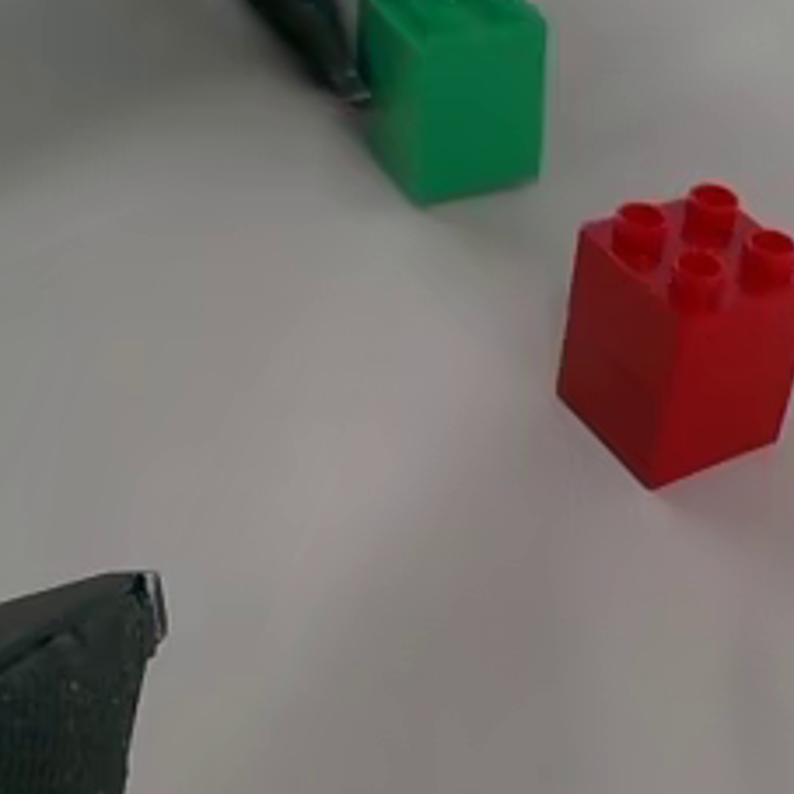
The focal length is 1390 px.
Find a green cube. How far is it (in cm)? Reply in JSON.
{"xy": [449, 36], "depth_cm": 28.2}
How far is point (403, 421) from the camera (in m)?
0.250
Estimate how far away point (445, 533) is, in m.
0.231
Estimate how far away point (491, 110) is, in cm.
29.5
